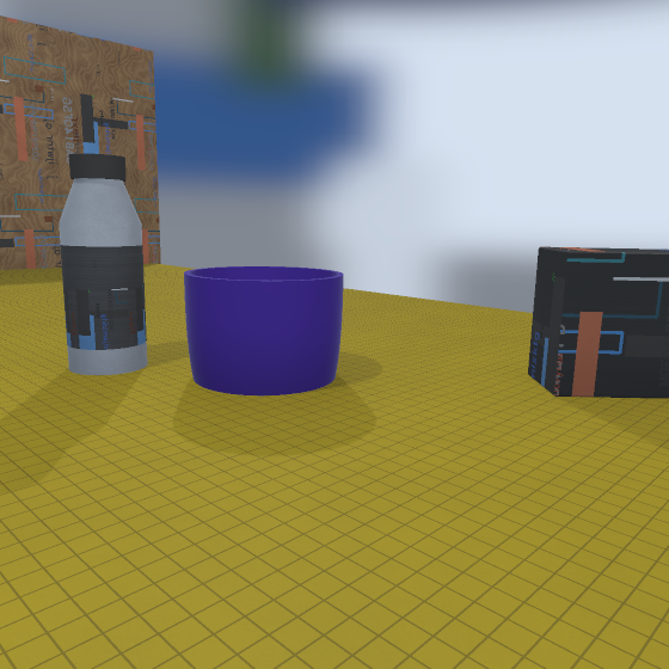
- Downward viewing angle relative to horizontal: 11 degrees
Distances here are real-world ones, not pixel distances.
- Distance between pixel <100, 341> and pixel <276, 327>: 110 millimetres
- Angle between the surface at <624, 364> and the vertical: 0 degrees
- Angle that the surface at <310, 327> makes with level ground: 88 degrees
